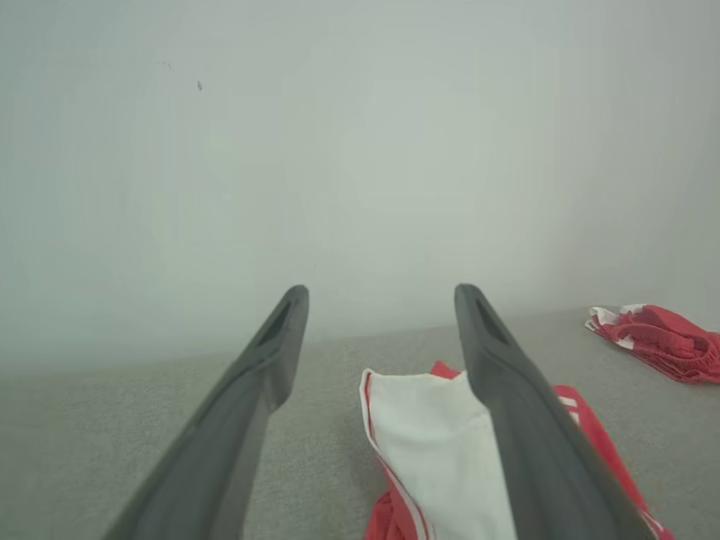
> Check which of the surface at (658, 242) and the wrists @ (676, 346) is farther from the camera.
Farther: the surface at (658, 242)
> Depth to the surface at (679, 394), please. [cm]
Depth: 35.2cm.
> Which one is less deep in the scene, the surface at (94, 485) or the surface at (548, 211)?
The surface at (94, 485) is in front.
> I need to know which is nearer the camera, the surface at (602, 388) or the surface at (273, 258).
The surface at (602, 388), I think.
